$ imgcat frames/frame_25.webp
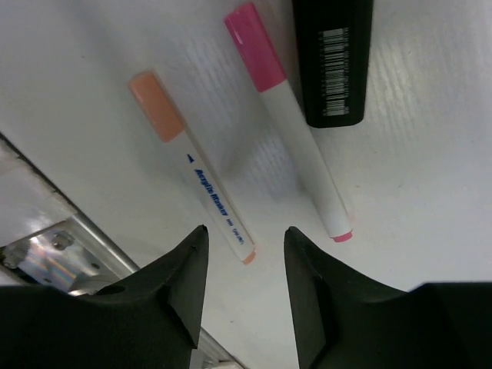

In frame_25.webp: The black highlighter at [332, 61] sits 4.2 inches from the camera.
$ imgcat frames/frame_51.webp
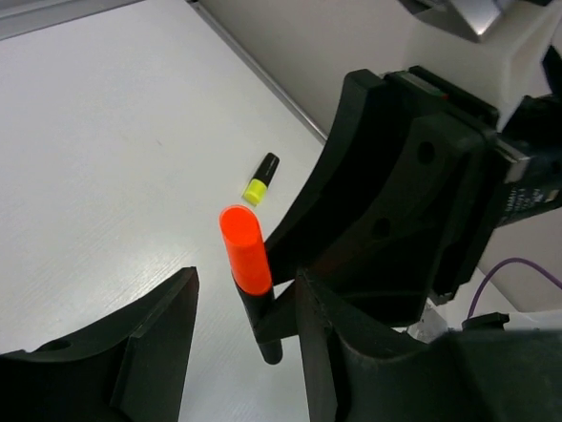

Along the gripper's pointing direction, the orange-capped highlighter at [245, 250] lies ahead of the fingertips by 0.3 inches.
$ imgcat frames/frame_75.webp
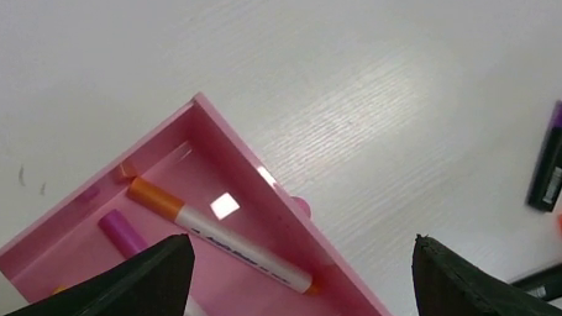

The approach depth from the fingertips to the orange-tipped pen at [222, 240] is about 2.8 inches.
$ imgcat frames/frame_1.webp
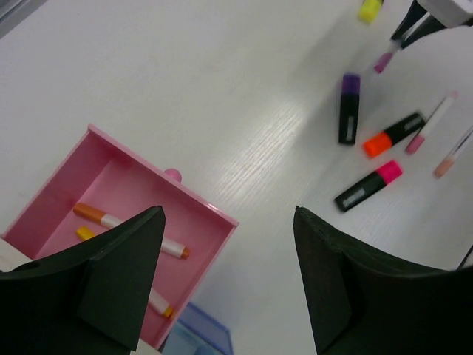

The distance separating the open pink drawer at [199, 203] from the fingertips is 4.1 inches.
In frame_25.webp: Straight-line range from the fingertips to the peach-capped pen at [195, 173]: 1.6 inches.
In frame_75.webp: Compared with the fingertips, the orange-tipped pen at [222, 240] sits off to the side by 1.9 inches to the left.
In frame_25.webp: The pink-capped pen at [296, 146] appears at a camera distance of 5.3 inches.
